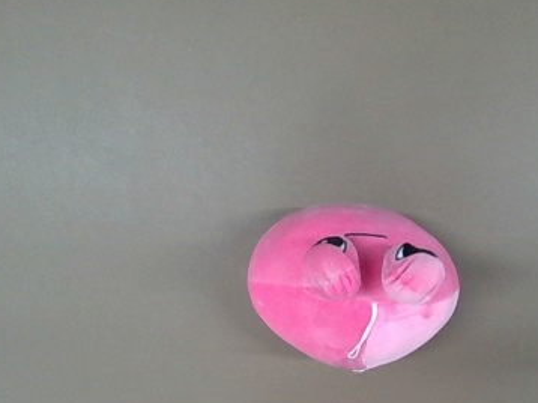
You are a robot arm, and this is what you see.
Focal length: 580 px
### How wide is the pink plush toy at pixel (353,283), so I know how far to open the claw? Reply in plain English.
Somewhere near 161 mm.

